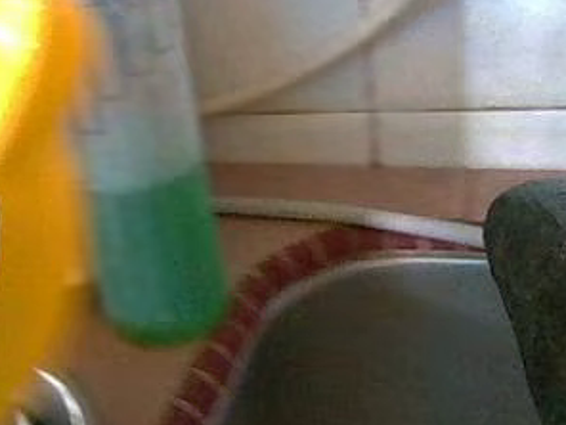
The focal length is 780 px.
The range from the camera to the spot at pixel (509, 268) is 101 millimetres.
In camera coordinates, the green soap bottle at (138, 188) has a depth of 318 millimetres.
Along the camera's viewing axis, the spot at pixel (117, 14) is 283 millimetres out.
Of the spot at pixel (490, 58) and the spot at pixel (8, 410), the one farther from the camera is the spot at pixel (490, 58).
